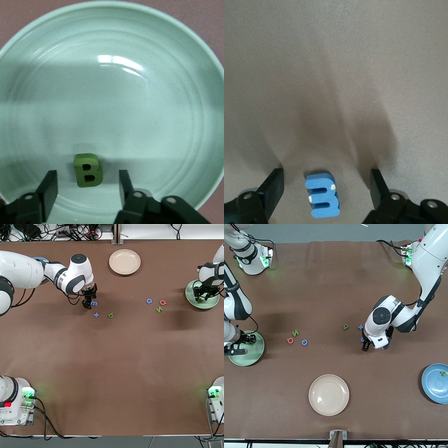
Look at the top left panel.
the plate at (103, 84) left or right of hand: right
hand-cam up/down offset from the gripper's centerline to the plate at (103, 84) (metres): up by 0.08
